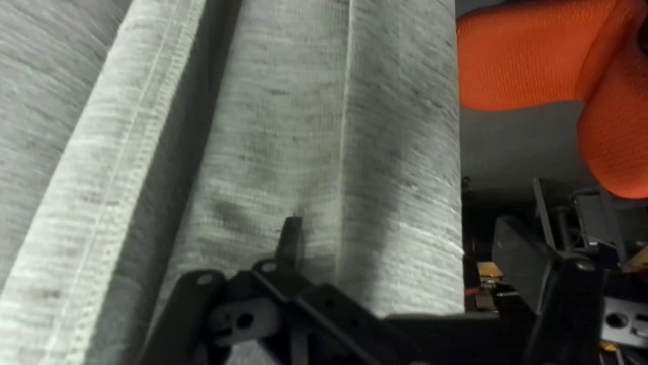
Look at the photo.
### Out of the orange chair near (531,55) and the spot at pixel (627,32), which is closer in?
the spot at pixel (627,32)

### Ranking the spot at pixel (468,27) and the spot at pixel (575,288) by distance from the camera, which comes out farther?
the spot at pixel (468,27)

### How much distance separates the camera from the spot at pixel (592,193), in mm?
2579mm

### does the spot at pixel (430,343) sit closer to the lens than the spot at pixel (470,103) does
yes

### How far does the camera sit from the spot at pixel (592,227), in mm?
2511mm

